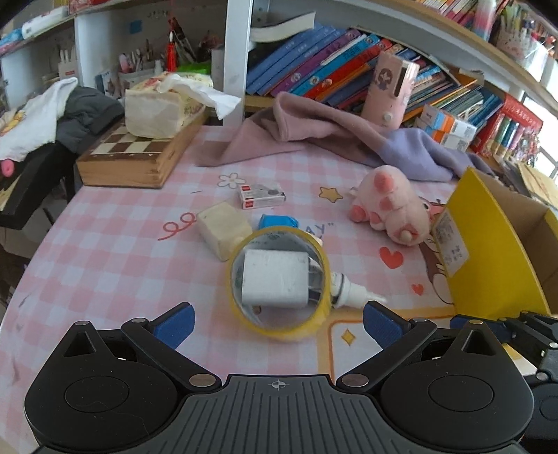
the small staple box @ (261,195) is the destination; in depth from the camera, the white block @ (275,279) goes farther
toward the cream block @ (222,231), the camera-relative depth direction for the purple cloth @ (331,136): closer
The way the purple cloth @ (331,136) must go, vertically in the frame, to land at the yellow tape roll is down.
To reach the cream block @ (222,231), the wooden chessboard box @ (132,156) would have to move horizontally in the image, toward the right.
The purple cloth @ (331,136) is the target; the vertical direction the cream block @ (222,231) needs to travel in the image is up.
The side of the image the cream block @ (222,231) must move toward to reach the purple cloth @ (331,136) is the right.
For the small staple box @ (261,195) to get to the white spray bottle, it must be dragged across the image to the right.
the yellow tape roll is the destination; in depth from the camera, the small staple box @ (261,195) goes closer
